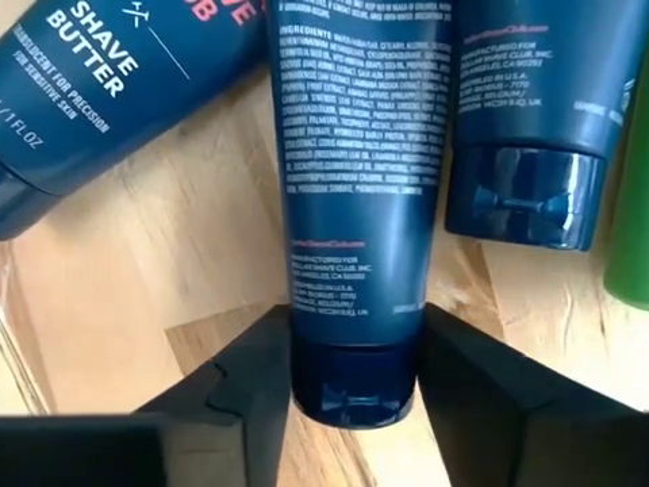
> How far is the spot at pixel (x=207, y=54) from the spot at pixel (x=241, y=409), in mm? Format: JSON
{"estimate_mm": 69}
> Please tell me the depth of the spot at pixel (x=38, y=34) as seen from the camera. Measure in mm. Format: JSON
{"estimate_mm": 82}
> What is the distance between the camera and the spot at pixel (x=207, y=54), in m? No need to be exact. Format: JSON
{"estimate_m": 0.09}
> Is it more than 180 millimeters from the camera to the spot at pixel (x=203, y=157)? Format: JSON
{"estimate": false}
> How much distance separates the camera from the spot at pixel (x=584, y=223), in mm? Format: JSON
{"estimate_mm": 77}
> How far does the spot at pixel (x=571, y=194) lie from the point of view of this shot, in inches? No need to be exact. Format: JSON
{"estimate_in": 3}
